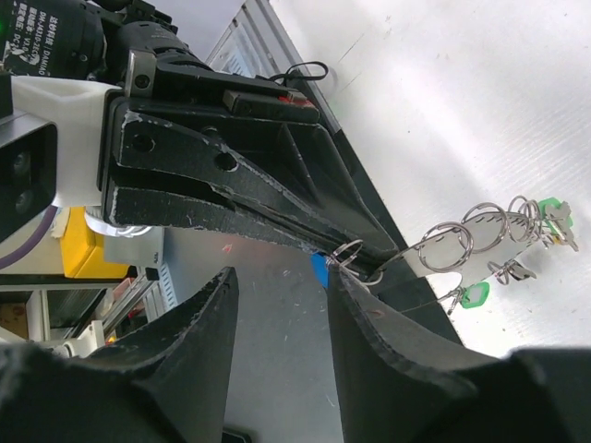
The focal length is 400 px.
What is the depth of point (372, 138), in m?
0.485
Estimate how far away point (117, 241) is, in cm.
94.3
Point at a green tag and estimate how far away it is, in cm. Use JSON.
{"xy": [471, 302], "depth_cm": 38.6}
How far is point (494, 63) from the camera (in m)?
0.391
